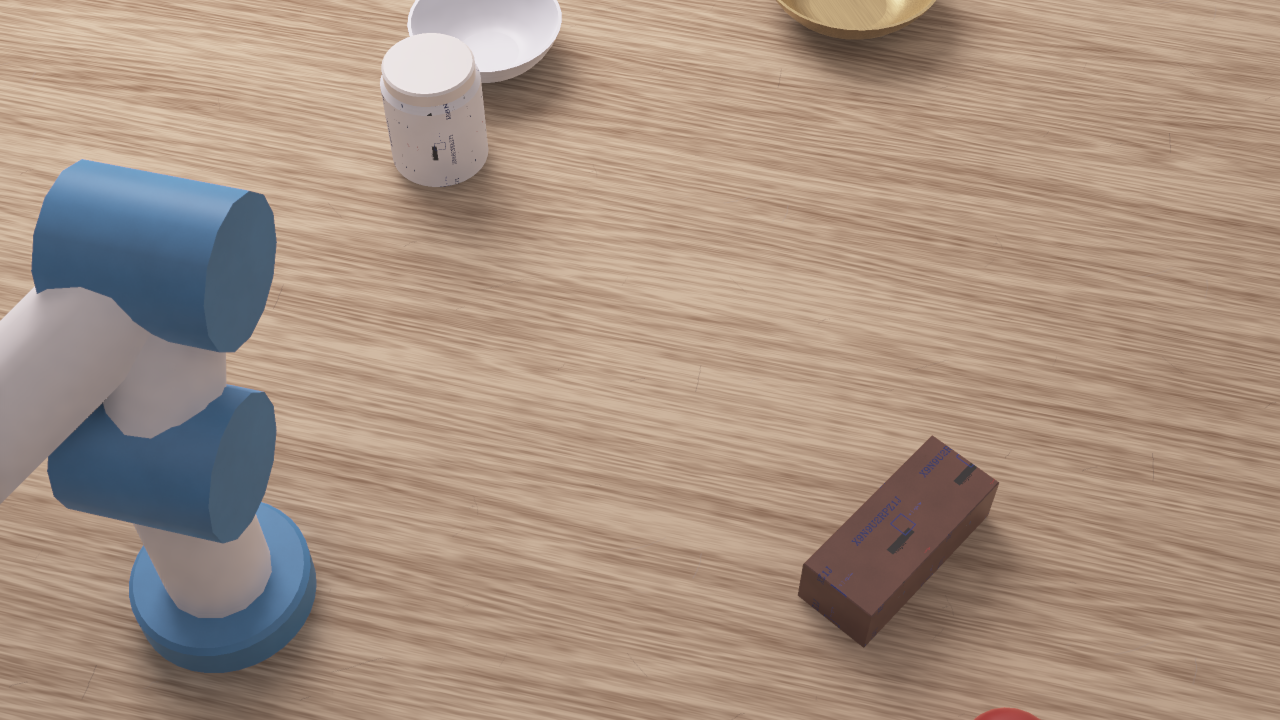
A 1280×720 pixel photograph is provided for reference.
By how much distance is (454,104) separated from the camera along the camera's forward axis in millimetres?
1313

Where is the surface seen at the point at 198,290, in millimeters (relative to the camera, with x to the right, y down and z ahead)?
(-247, -39, 874)

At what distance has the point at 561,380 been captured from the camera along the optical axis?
49.56 inches

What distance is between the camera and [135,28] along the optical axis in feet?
4.958

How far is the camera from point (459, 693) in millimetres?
1095

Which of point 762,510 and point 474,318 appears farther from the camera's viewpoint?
point 474,318

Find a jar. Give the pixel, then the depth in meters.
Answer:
(434, 109), 1.309 meters

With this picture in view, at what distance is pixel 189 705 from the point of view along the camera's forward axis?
42.89 inches

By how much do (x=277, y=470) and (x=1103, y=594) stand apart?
2.065 ft

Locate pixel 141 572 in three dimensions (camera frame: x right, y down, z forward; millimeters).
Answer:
(-356, 152, 1113)

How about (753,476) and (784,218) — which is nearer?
(753,476)

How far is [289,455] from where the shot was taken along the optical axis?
1.215 m

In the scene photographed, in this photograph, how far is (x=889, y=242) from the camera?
4.423 ft

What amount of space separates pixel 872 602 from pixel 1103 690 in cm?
17.7

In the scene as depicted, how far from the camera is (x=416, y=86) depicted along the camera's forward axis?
51.24 inches

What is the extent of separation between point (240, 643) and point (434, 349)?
0.304m

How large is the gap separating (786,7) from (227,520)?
0.761 metres

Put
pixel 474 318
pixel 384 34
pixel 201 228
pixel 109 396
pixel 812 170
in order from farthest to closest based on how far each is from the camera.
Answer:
pixel 384 34, pixel 812 170, pixel 474 318, pixel 109 396, pixel 201 228

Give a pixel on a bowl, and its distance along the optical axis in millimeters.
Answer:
(493, 31), 1504 millimeters
